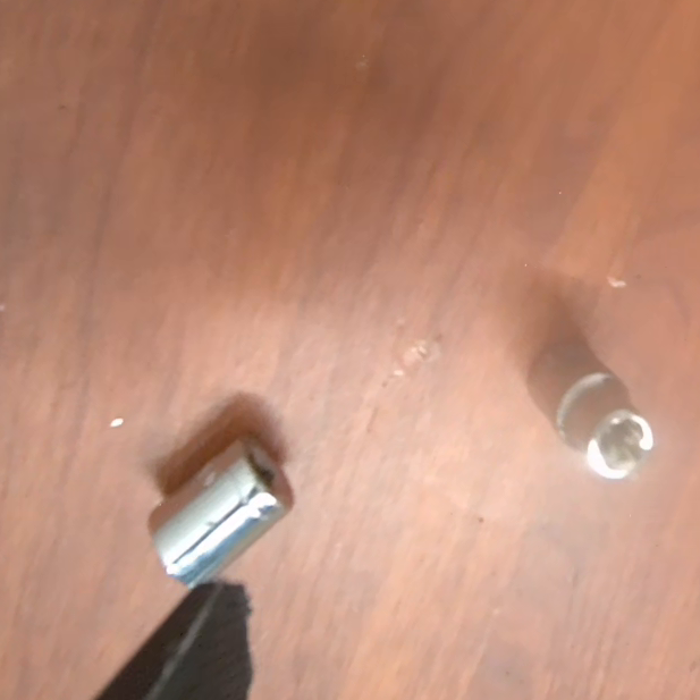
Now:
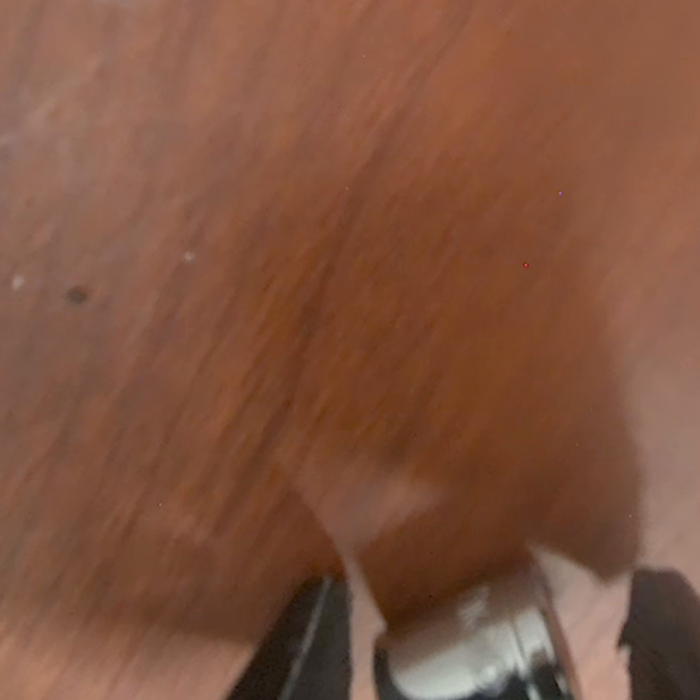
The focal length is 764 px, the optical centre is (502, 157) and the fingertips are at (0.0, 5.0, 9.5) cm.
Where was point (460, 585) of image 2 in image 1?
[202, 462]
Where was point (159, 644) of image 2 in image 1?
[42, 571]
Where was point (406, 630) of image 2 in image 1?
[173, 498]
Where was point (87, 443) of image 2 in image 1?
out of view
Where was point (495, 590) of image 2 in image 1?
[221, 457]
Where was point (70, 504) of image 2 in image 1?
out of view
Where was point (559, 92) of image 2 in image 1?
[201, 155]
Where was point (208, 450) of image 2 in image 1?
[43, 427]
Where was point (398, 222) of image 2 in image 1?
[126, 254]
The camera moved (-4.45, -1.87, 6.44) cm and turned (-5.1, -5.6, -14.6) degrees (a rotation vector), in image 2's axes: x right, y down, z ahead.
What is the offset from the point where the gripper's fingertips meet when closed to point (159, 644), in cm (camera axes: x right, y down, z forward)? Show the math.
Same point in image 1: (42, 571)
Lens distortion: small
Corrected for the turn = (42, 571) rotated by (5.1, 5.6, 14.6) degrees = (80, 361)
Disparity in y = 361 - 644 = -283 px
Pixels from centre = 361 - 157 = 204 px
Depth = (focal length × move down - pixels from centre × move ahead) / disparity = (764 × (-1.87) - 204 × 6.44) / (-283) = (-1428.68 - 1313.76) / (-283) = -2742.44 / (-283) = 9.7 cm
Right of the camera ≈ -4.4 cm
Down from the camera ≈ 5.8 cm
From the fingertips = (right, down, depth) - fingertips = (-4.4, 5.8, 9.7) - (0.0, 5.0, 9.5) = (-4.4, 0.8, 0.2) cm
Would the fingertips close on that exact spot? maybe
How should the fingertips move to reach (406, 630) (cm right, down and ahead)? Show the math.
Same point in image 1: (173, 498)
Lens distortion: small
Corrected for the turn = (173, 498) rotated by (5.1, 5.6, 14.6) degrees = (205, 331)
Disparity in y = 331 - 630 = -299 px
Pixels from centre = 331 - 157 = 174 px
Depth = (focal length × move down - pixels from centre × move ahead) / disparity = (764 × (-1.87) - 174 × 6.44) / (-299) = (-1428.68 - 1120.56) / (-299) = -2549.24 / (-299) = 8.5 cm
Right of the camera ≈ -1.1 cm
Down from the camera ≈ 4.9 cm
From the fingertips = (right, down, depth) - fingertips = (-1.1, 4.9, 8.5) - (0.0, 5.0, 9.5) = (-1.1, -0.1, -1.0) cm
Would the fingertips close on that exact spot? yes
